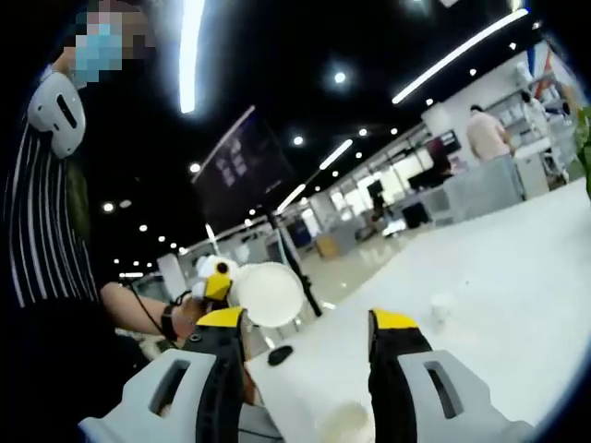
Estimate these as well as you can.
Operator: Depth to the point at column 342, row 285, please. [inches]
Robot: 134.2
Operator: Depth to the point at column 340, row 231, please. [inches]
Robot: 214.2
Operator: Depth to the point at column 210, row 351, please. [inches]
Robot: 2.5
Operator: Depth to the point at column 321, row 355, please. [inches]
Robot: 18.4
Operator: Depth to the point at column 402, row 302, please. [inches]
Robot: 21.2
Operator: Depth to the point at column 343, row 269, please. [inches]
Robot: 170.3
